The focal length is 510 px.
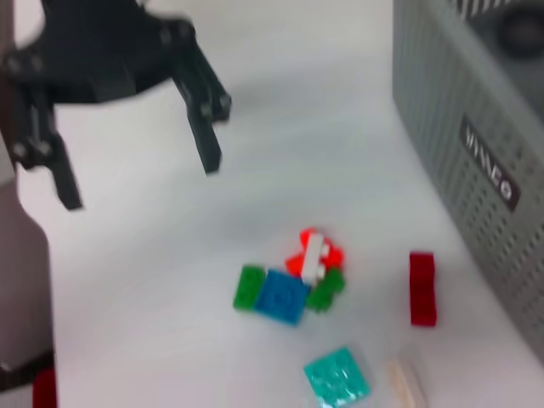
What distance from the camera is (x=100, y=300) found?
382 mm

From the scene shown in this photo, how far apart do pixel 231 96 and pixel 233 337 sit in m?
0.221

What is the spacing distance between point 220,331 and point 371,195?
0.490ft

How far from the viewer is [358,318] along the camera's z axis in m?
0.345

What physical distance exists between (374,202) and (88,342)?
9.03 inches

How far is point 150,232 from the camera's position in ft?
1.329

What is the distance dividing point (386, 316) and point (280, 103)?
0.685ft

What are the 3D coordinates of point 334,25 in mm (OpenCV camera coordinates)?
(54, -173, 492)

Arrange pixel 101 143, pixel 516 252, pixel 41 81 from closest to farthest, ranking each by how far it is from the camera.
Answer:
1. pixel 41 81
2. pixel 516 252
3. pixel 101 143

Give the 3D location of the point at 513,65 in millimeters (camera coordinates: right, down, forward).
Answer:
(198, -118, 435)

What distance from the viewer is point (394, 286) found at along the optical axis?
353 mm

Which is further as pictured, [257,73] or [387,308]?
[257,73]

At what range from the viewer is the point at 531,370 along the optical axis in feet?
1.027

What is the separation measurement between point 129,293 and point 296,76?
23.6 centimetres

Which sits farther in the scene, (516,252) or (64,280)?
(64,280)

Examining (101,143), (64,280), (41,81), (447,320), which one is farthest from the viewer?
(101,143)

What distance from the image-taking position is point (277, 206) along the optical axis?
39.9 centimetres

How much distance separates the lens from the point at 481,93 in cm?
24.4

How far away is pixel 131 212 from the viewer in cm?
41.7

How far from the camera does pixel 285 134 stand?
434 millimetres

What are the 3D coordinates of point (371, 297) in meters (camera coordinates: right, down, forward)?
(0.064, 0.062, 0.351)

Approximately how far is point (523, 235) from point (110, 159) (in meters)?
0.333

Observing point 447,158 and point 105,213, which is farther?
point 105,213
